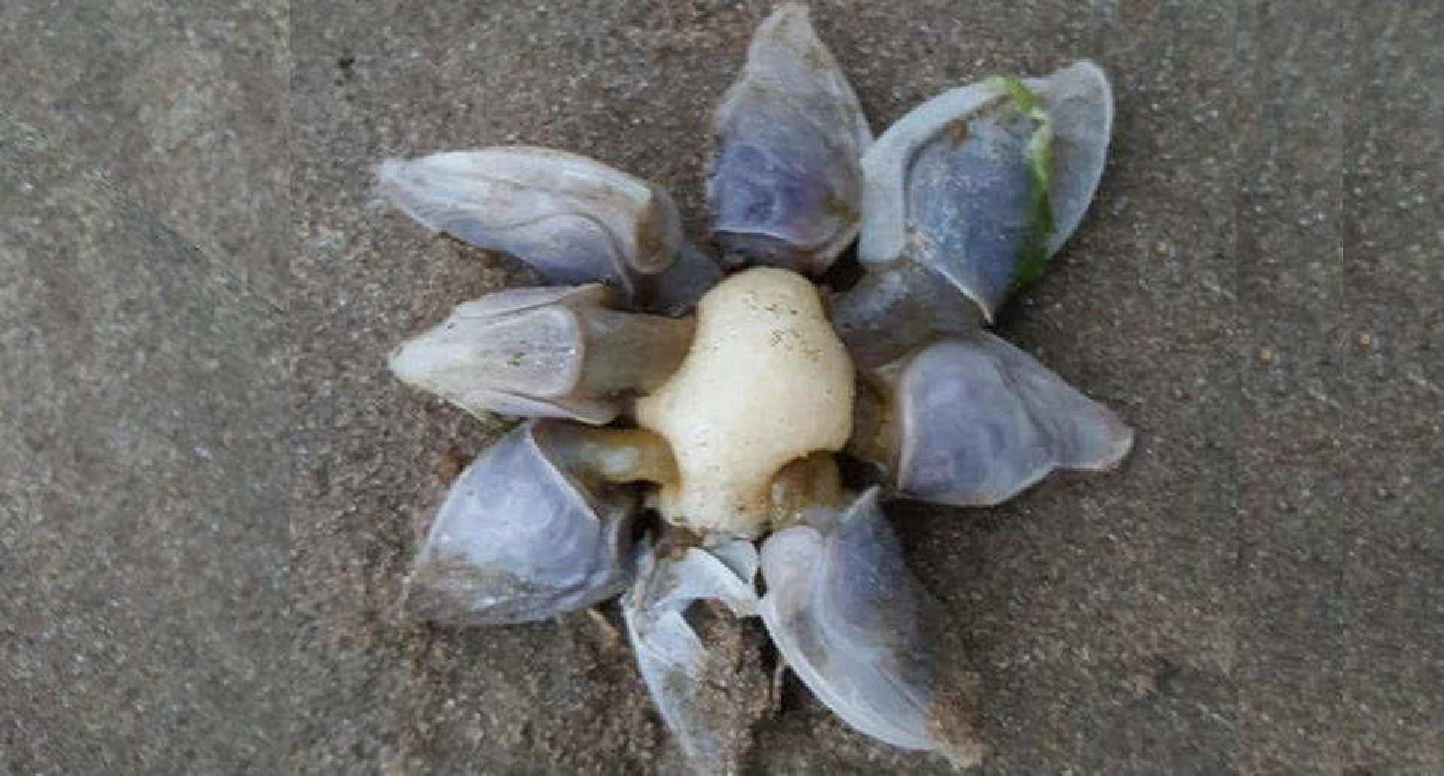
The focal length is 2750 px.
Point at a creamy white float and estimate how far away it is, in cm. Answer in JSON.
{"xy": [748, 400], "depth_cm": 20.1}
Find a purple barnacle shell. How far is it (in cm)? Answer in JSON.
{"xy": [542, 212], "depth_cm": 20.1}
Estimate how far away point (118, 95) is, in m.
0.213
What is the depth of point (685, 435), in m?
0.203
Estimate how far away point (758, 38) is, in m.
0.209
